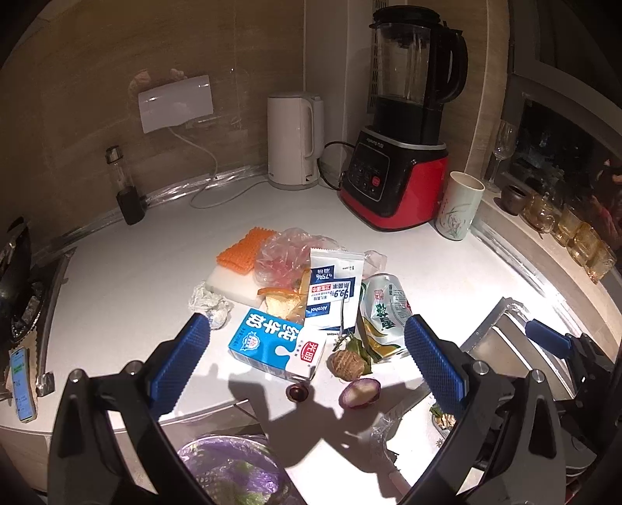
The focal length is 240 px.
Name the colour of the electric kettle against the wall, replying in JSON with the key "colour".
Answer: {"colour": "white"}
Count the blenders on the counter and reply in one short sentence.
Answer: There is one blender on the counter.
depth from camera for the white counter @ x=428, y=249
(in millimeters) Reply in plain English.
Answer: Around 455 millimetres.
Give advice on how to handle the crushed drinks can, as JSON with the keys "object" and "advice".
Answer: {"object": "crushed drinks can", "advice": "Grip it gently around the body, keep clear of any sharp edges, and hold it upright in case liquid is left inside."}
How much distance separates the camera from the spot @ x=346, y=365, in millimeters? Reply in plain English.
Answer: The spot @ x=346, y=365 sits about 261 millimetres away.
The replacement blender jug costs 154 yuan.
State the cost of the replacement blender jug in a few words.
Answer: 154 yuan
